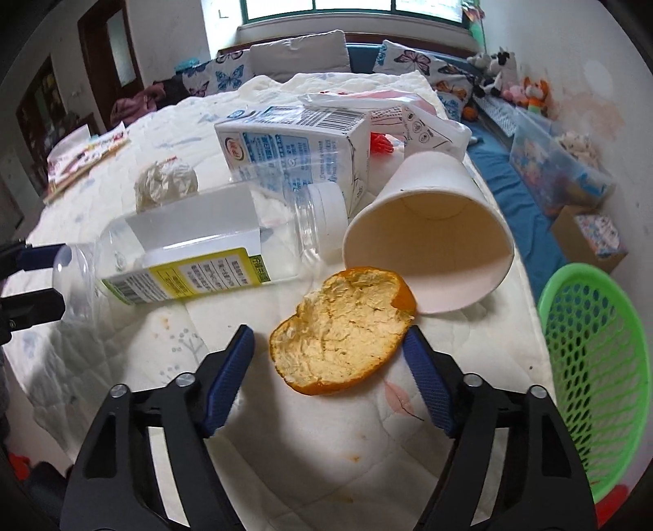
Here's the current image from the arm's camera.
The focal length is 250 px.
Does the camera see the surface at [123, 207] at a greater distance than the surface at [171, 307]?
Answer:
yes
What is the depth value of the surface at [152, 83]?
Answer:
1297 mm
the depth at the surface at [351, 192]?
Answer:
155 mm
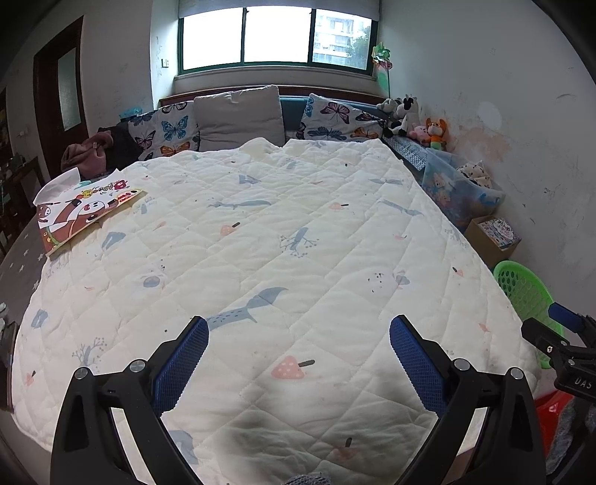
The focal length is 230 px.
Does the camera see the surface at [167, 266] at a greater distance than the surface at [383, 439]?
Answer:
yes
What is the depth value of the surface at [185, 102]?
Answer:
1217 mm
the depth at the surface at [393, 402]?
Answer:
159 mm
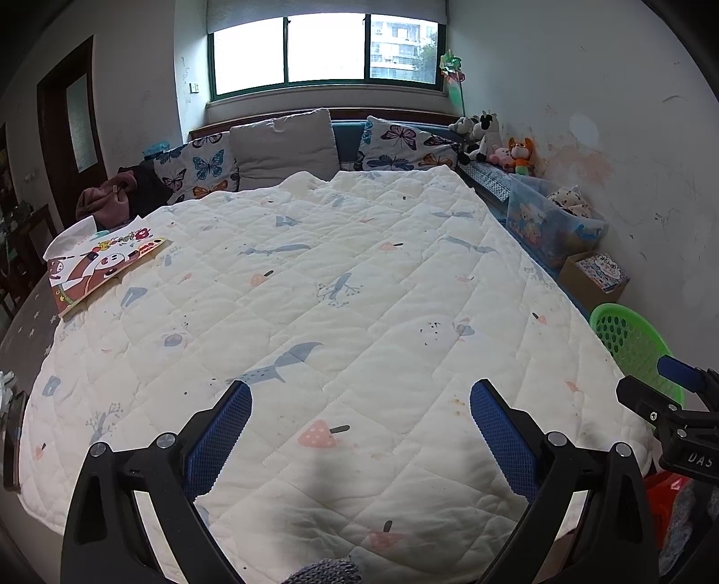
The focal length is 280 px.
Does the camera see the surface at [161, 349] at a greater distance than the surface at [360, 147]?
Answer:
no
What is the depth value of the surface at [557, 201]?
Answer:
837 mm
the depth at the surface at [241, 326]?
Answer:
269 mm
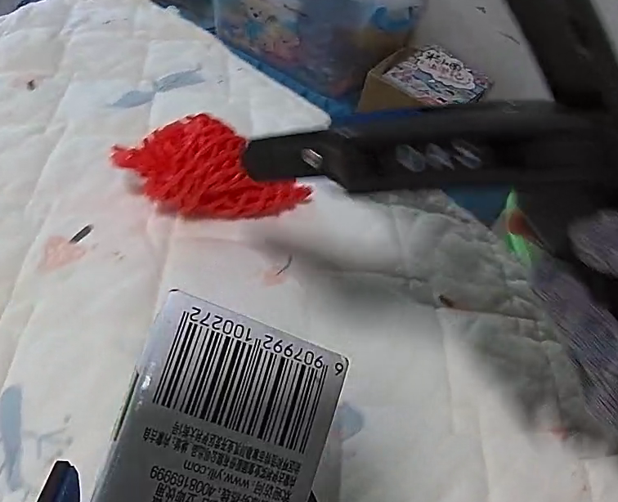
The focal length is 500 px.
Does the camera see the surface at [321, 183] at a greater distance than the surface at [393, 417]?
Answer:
yes
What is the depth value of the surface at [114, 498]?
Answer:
82 mm
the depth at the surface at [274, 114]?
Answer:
372 mm
